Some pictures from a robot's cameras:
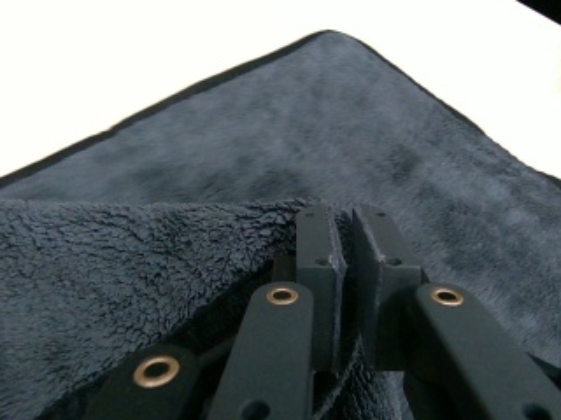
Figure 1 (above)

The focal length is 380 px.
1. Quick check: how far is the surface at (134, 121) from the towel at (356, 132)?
5 inches
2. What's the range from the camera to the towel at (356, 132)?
9 inches
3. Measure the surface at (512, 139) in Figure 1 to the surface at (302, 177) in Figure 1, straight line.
7 inches
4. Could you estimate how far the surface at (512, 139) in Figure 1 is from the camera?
10 inches
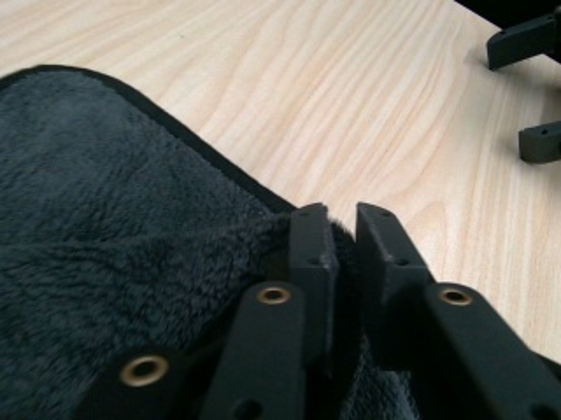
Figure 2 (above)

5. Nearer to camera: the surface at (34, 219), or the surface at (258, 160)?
the surface at (34, 219)
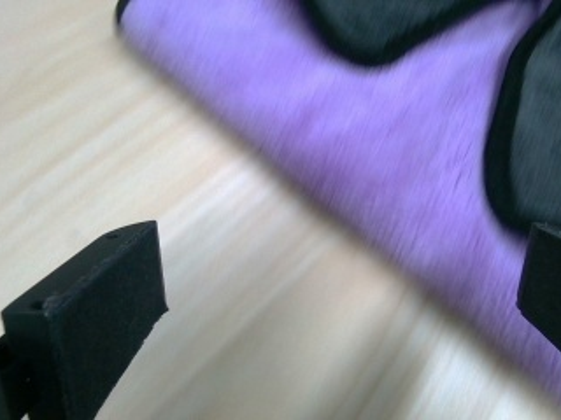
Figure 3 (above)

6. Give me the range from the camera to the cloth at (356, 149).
6 inches
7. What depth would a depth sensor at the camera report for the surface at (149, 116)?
7 inches
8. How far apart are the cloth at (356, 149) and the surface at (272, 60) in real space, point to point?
2 inches
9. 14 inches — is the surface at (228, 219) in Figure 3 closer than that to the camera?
yep
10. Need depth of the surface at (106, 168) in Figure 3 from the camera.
6 inches
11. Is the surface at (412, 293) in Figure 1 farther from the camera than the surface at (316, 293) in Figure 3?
nope
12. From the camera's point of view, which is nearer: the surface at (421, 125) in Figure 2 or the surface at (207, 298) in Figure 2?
the surface at (207, 298) in Figure 2
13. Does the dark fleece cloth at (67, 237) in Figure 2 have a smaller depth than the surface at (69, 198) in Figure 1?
yep
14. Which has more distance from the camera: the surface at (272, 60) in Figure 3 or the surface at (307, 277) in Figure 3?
the surface at (272, 60) in Figure 3
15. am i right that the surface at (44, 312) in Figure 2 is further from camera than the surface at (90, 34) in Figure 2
nope
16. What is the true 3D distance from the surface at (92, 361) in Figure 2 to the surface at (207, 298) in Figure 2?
1 inch
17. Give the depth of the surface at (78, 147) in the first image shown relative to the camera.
8 inches
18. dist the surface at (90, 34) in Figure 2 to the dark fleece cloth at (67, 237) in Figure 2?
5 inches
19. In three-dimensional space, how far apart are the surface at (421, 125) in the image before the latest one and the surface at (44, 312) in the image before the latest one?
7 inches
